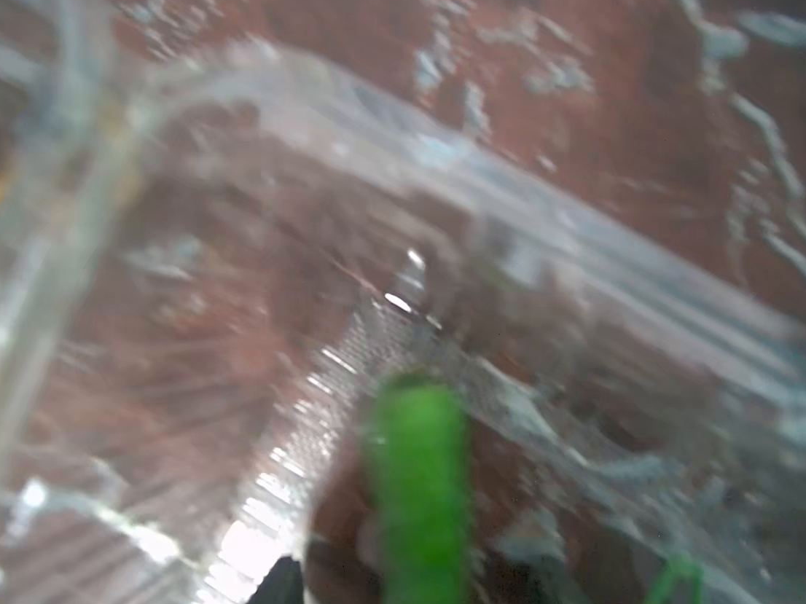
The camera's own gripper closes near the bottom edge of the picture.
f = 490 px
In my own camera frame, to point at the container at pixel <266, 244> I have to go up.
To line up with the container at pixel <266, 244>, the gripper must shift left.
